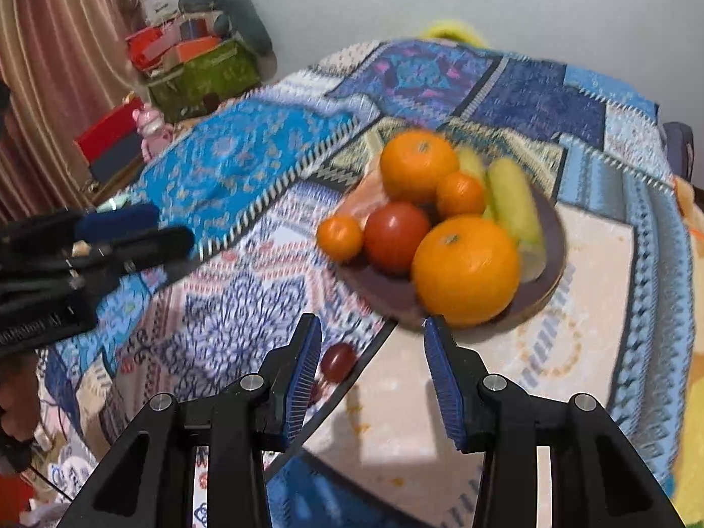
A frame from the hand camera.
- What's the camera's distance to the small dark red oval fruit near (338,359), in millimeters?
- It's 180 millimeters away.
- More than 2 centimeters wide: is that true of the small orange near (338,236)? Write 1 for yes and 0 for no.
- 1
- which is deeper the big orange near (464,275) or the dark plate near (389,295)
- The dark plate is the farther one.
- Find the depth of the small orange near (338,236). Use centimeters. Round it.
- 21 centimeters or so.
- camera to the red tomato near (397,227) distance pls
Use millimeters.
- Maybe 205 millimeters.
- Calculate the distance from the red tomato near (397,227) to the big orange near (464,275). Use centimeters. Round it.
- Roughly 6 centimeters in a straight line.
